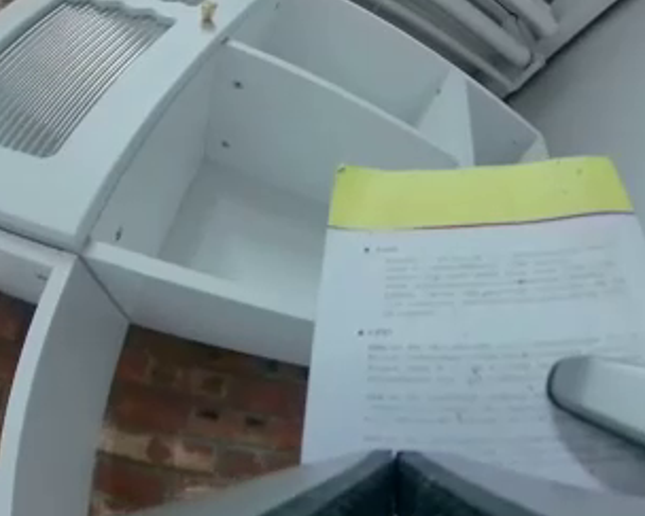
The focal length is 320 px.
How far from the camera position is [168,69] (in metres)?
0.317

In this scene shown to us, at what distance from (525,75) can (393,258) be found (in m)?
1.444

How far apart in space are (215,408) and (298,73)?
51.3 cm

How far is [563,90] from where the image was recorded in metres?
1.050

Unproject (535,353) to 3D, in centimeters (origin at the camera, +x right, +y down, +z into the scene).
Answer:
(9.5, 4.3, 11.9)

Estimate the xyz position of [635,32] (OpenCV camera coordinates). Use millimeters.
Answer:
(1121, -922, 731)

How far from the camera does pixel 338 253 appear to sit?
0.178 meters

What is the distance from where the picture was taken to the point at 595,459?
0.281 ft

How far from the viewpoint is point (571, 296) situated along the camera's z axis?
122 mm

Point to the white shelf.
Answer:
(20,387)

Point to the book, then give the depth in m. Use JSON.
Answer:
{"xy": [484, 321], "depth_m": 0.135}

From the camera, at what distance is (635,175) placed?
65.8 cm

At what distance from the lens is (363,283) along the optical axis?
16.6cm

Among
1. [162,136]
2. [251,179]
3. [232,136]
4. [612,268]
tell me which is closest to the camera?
[612,268]

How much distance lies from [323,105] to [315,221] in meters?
0.229

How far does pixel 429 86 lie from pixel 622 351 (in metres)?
0.738

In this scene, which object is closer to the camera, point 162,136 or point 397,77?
point 162,136

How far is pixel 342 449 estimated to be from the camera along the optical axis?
0.132 metres

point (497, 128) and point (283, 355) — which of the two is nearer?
point (283, 355)
